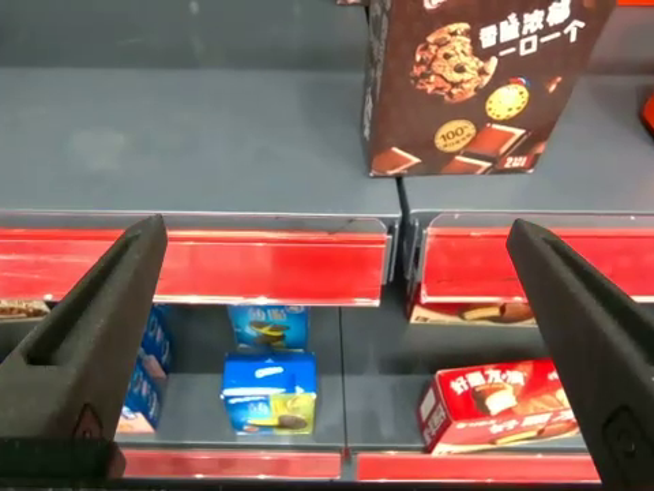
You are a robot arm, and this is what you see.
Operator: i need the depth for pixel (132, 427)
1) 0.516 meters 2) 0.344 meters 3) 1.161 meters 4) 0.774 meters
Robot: 1
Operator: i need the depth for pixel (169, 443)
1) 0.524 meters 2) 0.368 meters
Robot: 1
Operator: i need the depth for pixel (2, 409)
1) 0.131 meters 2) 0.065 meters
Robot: 2
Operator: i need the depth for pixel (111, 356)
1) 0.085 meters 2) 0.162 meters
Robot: 1
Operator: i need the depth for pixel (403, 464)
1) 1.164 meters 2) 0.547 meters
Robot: 2
